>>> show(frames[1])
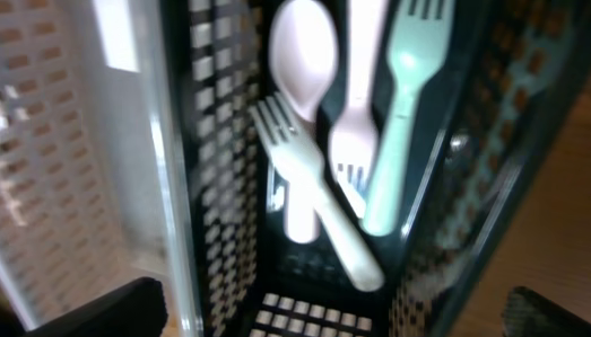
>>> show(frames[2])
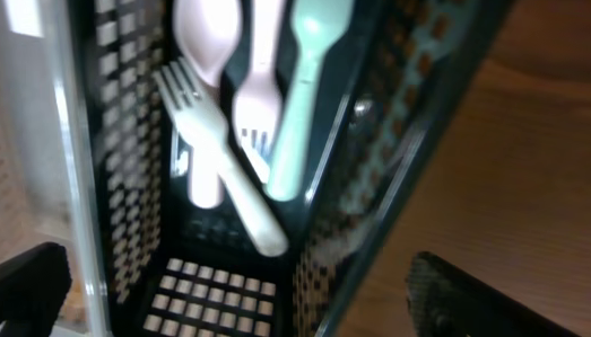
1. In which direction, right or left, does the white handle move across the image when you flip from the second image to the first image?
right
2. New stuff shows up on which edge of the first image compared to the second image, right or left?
left
